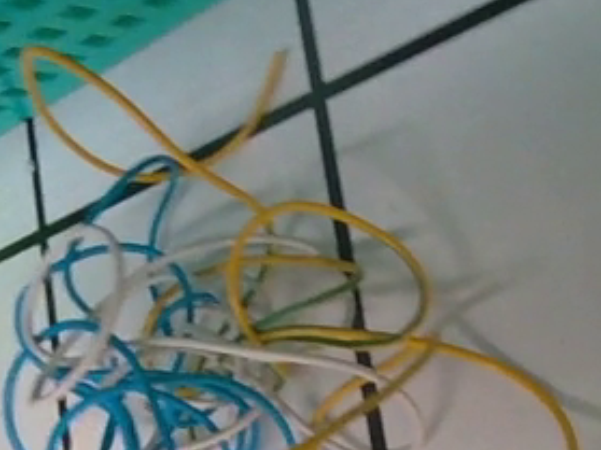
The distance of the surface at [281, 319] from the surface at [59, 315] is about 0.080 m.
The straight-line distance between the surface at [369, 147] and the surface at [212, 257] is 0.049 m.
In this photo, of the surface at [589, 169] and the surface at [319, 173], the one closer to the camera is the surface at [589, 169].
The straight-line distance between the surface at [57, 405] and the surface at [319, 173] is 0.104 m.
